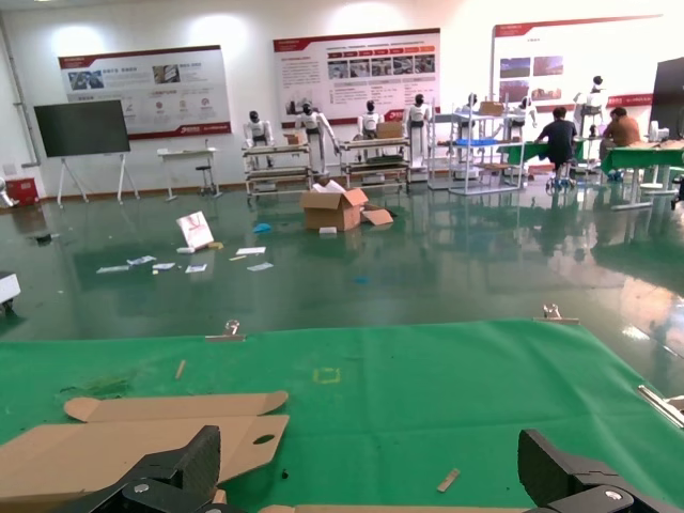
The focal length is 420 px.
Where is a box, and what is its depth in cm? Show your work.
Position in the image: (326, 208)
Edge pixels: (305, 211), (359, 209)
Size in pixels = √((359 − 305)² + (211 − 209)²) = 54 px
Physical size ≈ 55.9 cm
Distance from the camera = focal length × physical size ÷ size in pixels = 420 × 55.9 ÷ 54 = 434.8 cm
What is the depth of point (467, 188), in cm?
632.7
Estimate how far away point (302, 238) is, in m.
4.433
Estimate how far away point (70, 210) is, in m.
6.278
